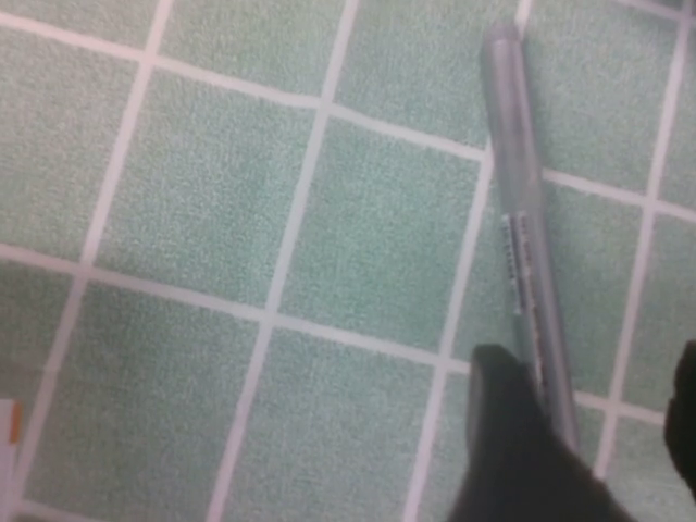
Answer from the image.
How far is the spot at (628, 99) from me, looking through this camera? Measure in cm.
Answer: Looks like 16.0 cm.
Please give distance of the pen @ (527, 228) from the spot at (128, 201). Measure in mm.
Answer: Approximately 90 mm.
